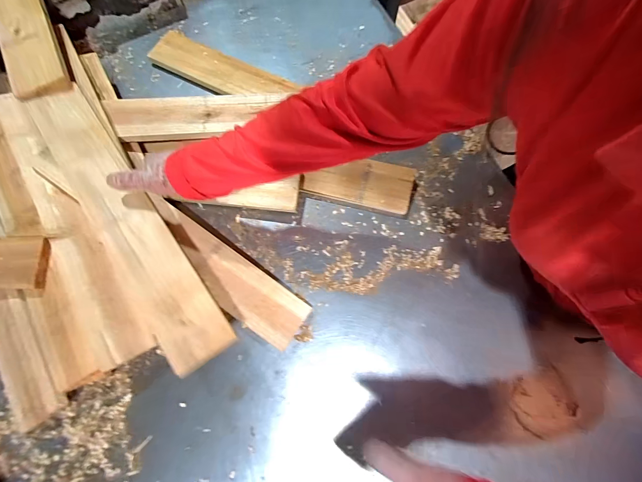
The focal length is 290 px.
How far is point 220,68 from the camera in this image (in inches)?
22.72

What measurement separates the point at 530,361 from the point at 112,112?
30.87 inches

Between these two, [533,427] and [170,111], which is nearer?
[533,427]

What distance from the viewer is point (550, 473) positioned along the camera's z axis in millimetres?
409

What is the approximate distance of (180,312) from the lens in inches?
14.64

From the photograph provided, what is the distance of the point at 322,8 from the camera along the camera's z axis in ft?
2.092

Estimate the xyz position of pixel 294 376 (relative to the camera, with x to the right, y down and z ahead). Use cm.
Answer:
(-4.1, 20.7, 44.7)

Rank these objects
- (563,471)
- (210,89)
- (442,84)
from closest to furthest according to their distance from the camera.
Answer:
(442,84), (563,471), (210,89)

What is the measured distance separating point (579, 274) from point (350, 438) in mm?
367

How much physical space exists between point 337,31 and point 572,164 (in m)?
0.598

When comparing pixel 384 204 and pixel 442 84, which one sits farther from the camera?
pixel 384 204

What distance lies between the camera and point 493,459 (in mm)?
406

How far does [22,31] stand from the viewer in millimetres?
480

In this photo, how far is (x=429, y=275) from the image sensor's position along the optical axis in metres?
0.482

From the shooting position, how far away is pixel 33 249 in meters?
0.445

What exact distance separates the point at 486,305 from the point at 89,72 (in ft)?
2.618

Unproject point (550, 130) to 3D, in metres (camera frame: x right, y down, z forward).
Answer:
(0.147, -0.071, 0.187)

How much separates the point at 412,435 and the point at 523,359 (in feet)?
0.680

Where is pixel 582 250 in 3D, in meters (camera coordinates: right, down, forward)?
(0.187, 0.007, 0.208)

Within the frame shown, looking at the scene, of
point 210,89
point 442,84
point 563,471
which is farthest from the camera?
point 210,89

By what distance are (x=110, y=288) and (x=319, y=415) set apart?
360 millimetres

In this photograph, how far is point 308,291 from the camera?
1.566 feet

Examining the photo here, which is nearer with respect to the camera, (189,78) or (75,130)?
(75,130)
